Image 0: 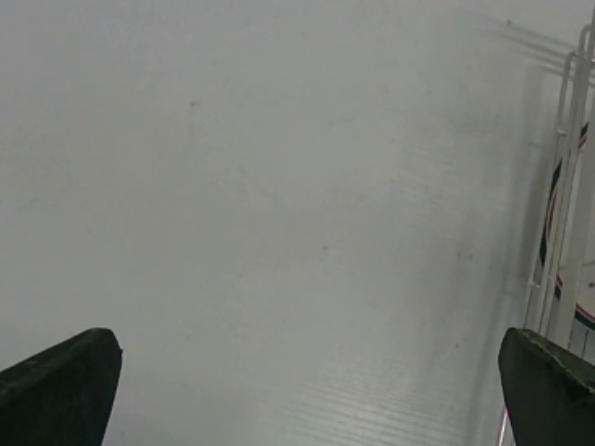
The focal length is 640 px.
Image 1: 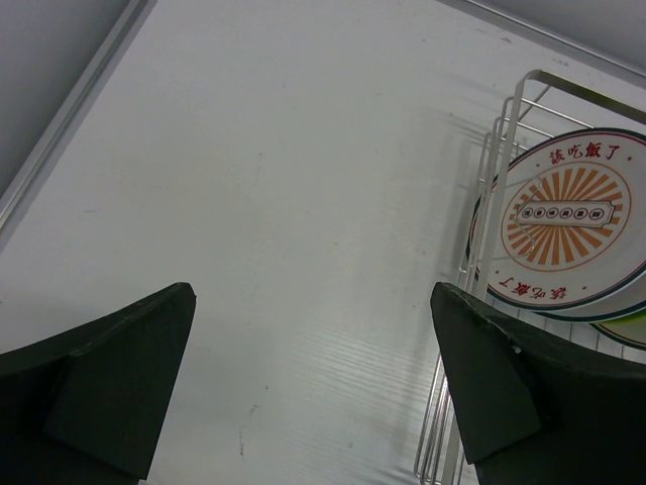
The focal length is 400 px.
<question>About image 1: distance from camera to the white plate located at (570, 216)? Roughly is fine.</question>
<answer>Estimated at 339 mm.</answer>
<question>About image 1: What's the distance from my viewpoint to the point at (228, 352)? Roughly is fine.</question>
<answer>357 mm, roughly.</answer>
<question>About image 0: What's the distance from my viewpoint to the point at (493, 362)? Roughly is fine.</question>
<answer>The depth is 378 mm.</answer>
